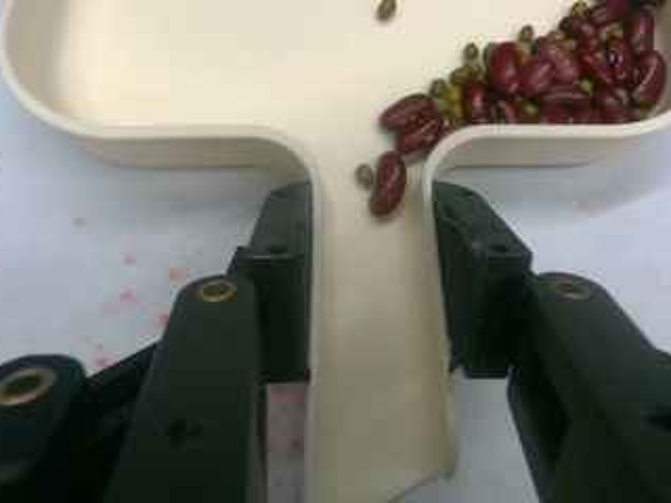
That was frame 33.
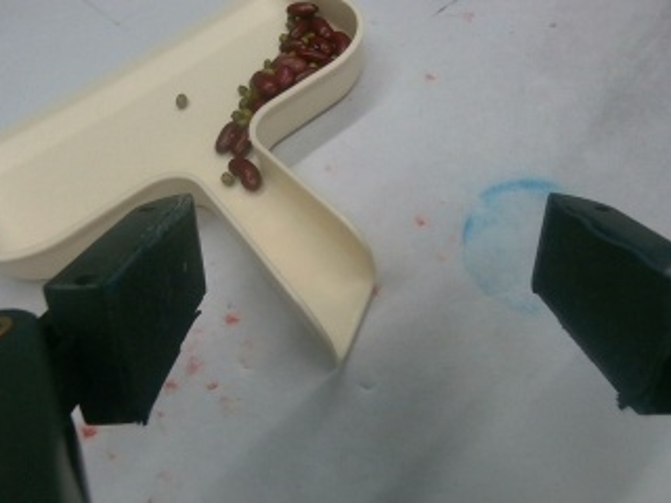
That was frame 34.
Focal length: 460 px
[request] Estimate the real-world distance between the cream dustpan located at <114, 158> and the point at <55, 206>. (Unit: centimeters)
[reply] 2.9 cm
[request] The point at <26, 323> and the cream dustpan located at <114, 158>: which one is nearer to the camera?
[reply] the point at <26, 323>
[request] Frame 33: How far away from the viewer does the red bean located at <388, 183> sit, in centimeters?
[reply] 10.1 cm
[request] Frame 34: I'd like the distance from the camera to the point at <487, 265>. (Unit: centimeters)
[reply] 14.0 cm
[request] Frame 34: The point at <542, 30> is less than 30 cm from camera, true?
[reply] yes
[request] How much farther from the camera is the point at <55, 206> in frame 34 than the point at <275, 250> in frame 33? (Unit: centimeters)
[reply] 11.0 cm
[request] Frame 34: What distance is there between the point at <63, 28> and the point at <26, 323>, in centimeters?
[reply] 24.5 cm
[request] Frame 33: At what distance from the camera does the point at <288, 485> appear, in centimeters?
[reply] 8.9 cm
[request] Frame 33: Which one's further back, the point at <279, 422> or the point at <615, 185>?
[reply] the point at <615, 185>
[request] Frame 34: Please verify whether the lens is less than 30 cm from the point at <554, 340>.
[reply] yes
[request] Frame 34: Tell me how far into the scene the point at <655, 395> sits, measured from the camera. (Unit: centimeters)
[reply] 7.1 cm
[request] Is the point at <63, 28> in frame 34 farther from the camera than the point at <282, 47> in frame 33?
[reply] yes
